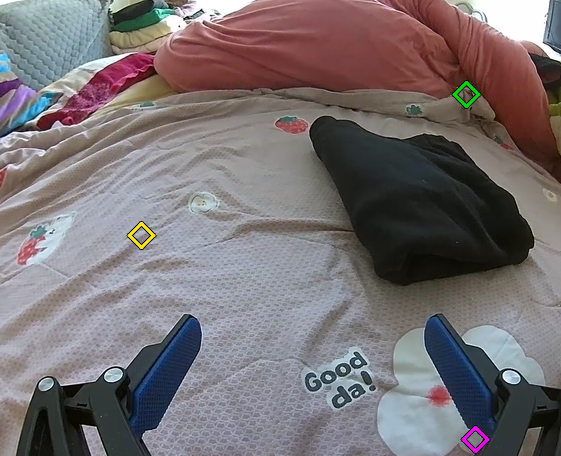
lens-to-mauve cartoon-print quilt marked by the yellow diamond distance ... 9.7 inches
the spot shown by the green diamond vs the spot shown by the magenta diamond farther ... the spot shown by the green diamond
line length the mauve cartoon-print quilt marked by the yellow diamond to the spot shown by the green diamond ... 26.9 inches
